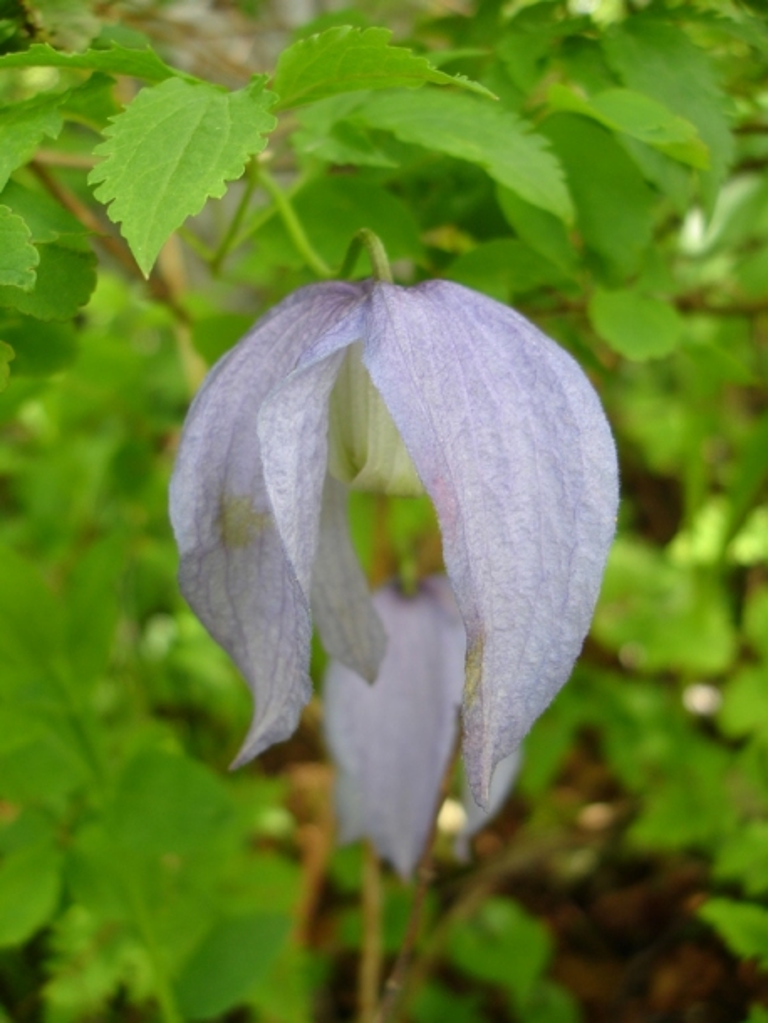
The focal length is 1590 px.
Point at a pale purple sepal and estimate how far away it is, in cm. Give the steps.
Location: (500, 493)
Edges: (460, 287), (485, 805)
Apparent size = √((485 - 460)² + (805 - 287)²) = 519 px
True size ≈ 4.0 cm
Distance from the camera = focal length · true size / apparent size = 1590 · 4.0 / 519 = 12.3 cm
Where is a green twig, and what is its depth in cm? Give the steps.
Location: (369, 936)
Edges: (368, 1022), (369, 842)
Apparent size = √((369 - 368)² + (1022 - 842)²) = 180 px
True size ≈ 2.6 cm
Distance from the camera = focal length · true size / apparent size = 1590 · 2.6 / 180 = 23.0 cm
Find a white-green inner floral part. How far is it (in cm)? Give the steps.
Location: (366, 435)
Edges: (347, 349), (388, 493)
Apparent size = √((388 - 347)² + (493 - 349)²) = 150 px
True size ≈ 1.3 cm
Distance from the camera = focal length · true size / apparent size = 1590 · 1.3 / 150 = 13.8 cm
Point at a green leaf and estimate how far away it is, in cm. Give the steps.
Location: (352, 67)
Edges: (277, 66), (492, 93)
Apparent size = √((492 - 277)² + (93 - 66)²) = 217 px
True size ≈ 1.7 cm
Distance from the camera = focal length · true size / apparent size = 1590 · 1.7 / 217 = 12.5 cm
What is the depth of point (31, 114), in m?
0.129
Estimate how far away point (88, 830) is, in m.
0.173
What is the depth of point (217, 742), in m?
0.291
